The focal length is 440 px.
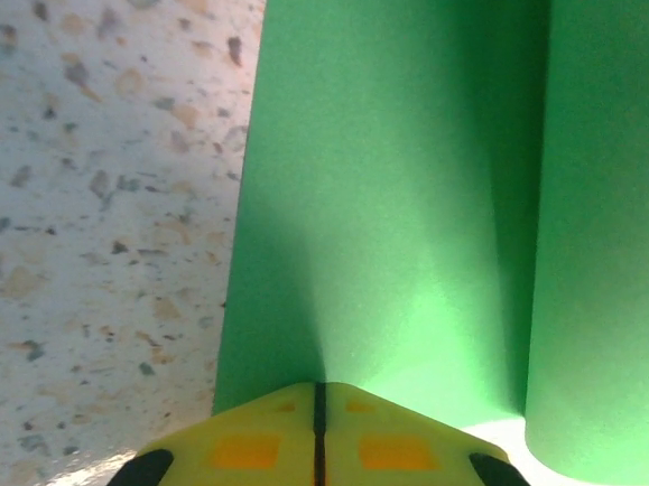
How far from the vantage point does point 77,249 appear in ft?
0.199

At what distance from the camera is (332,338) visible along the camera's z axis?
87mm

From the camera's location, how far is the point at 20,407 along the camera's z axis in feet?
0.217

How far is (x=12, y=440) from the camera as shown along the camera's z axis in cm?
6.8

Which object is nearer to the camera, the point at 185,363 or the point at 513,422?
the point at 185,363

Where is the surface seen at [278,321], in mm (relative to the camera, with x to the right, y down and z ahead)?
(-9, 15, 81)

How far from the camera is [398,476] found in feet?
0.189

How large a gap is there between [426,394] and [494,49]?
76 millimetres

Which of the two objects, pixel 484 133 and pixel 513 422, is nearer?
pixel 484 133

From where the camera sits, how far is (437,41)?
7.2 cm

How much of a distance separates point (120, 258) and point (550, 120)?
0.268 ft

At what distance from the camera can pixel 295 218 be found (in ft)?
0.243

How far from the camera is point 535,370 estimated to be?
0.365ft

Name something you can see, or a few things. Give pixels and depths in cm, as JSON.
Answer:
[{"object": "sheet", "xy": [404, 201], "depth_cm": 8.1}]

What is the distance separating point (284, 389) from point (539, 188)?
0.224 ft

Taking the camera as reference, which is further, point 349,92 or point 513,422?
point 513,422

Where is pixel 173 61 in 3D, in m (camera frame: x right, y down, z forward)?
(-0.020, -0.024, 0.057)

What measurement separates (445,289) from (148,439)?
2.58 inches
